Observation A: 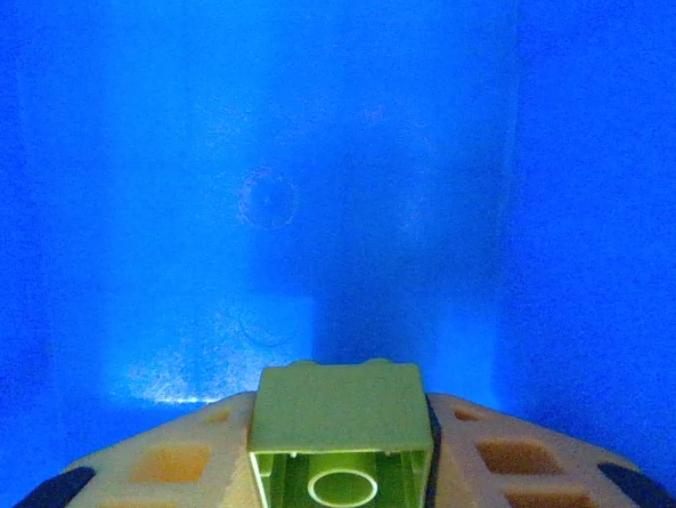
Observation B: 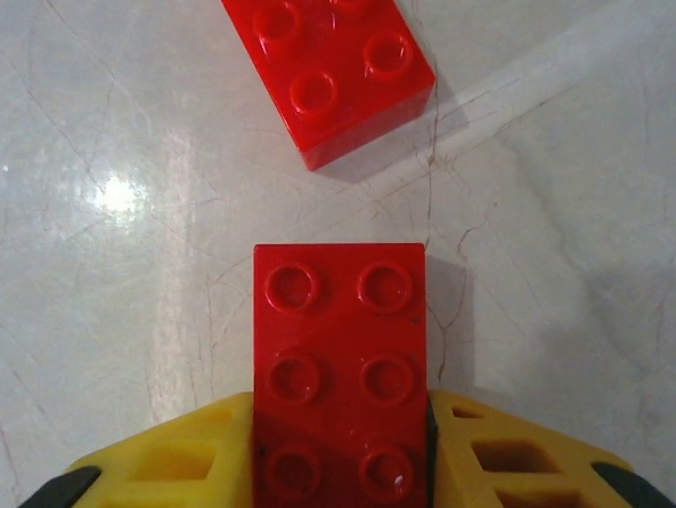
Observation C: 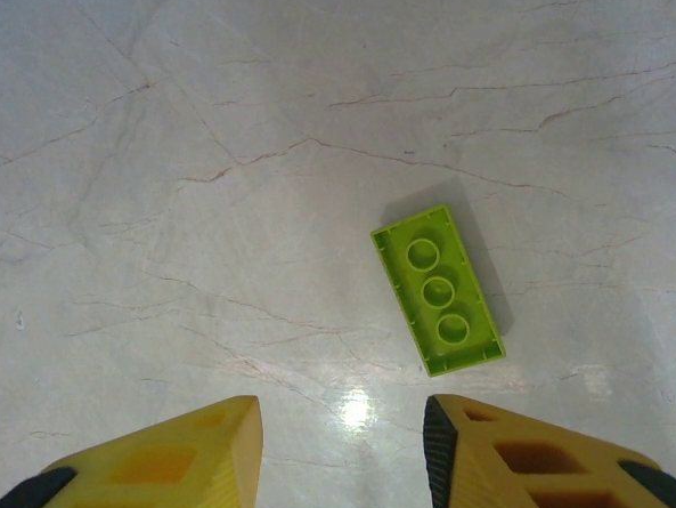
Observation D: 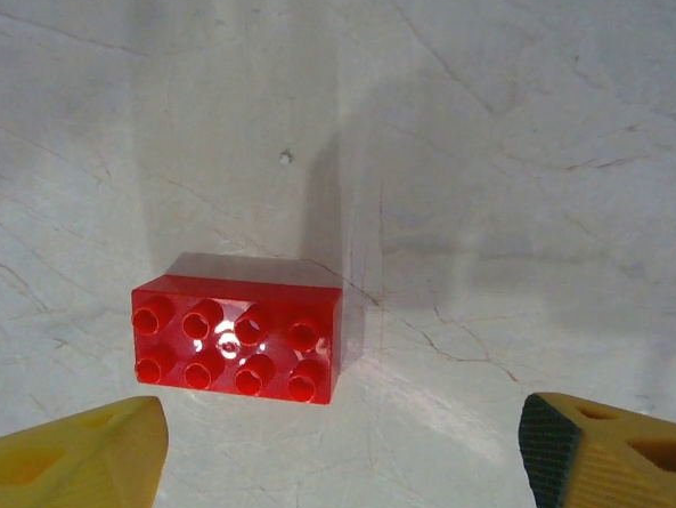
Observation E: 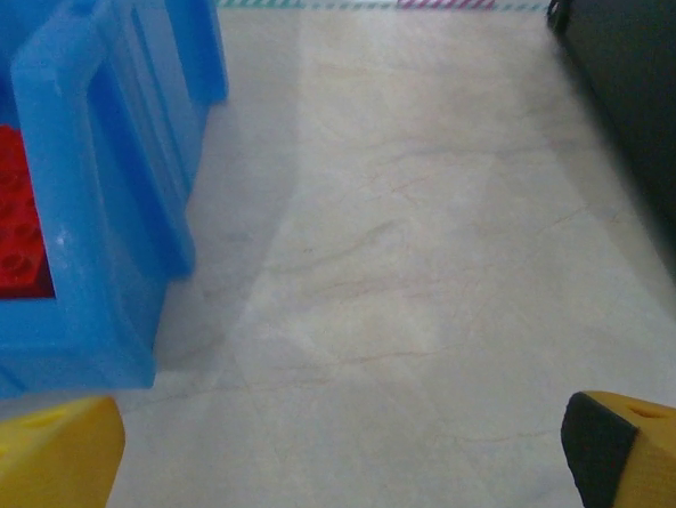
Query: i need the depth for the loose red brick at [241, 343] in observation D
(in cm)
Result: 13.0
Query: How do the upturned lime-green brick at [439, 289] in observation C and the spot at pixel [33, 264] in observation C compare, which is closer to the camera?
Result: upturned lime-green brick at [439, 289] in observation C
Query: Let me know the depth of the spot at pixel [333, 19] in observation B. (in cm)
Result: 9.0
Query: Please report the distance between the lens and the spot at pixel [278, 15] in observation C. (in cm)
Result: 18.3
